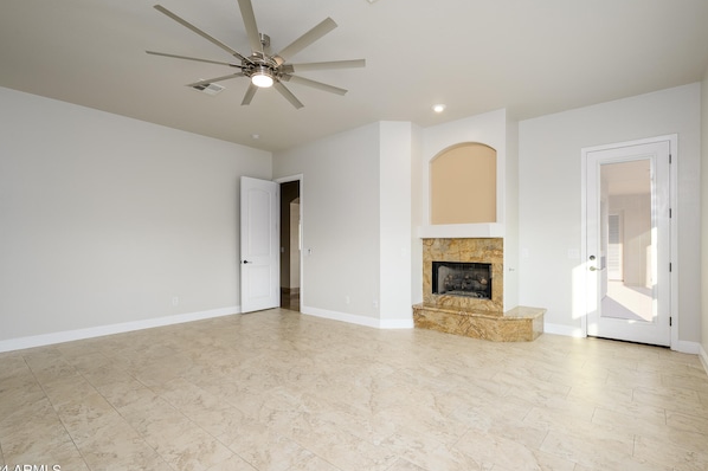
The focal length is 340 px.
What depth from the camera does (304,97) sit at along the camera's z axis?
415 cm

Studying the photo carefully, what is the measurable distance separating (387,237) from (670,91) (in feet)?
12.1

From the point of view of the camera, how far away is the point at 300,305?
6437mm

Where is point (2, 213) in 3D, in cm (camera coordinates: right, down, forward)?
(-403, -25, 391)

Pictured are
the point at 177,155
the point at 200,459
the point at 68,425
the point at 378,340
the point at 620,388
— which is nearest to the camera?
the point at 200,459

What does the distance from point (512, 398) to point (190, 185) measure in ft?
17.3

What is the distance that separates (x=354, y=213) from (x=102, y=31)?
3507mm

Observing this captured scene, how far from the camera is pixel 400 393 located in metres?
2.81

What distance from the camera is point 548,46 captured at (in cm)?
309

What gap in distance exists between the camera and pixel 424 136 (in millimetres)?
5272

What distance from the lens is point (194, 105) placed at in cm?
441

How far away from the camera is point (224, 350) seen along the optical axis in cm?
393

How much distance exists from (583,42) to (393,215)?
2821 mm

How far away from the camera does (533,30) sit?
285cm

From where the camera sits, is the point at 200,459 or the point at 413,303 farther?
the point at 413,303

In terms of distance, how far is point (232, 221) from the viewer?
6.08m

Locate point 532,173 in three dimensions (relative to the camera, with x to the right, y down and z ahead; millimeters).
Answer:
(2521, -875, 4838)

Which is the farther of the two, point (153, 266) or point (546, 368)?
point (153, 266)

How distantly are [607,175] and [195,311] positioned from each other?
6252 millimetres

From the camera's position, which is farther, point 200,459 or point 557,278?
point 557,278

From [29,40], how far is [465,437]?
473 cm

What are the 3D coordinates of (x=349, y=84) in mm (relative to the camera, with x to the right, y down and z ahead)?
(-48, -1661, 3787)

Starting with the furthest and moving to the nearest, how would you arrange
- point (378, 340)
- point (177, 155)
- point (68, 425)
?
1. point (177, 155)
2. point (378, 340)
3. point (68, 425)
